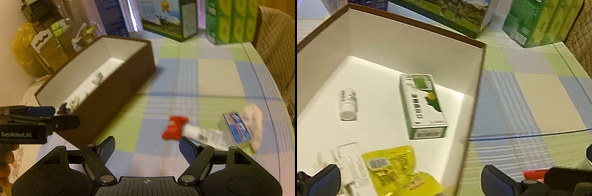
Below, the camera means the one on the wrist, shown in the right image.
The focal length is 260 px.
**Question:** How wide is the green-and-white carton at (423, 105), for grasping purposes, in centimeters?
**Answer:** Approximately 5.7 cm

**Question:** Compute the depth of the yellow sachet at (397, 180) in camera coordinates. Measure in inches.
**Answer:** Approximately 12.6 in

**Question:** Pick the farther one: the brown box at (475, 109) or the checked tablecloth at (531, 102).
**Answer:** The checked tablecloth

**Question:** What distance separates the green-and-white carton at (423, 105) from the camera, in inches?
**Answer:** Approximately 15.7 in

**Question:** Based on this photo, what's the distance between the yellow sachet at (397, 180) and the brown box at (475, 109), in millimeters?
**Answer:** Approximately 133 mm

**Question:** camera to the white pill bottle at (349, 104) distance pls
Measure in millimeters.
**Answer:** Approximately 385 mm

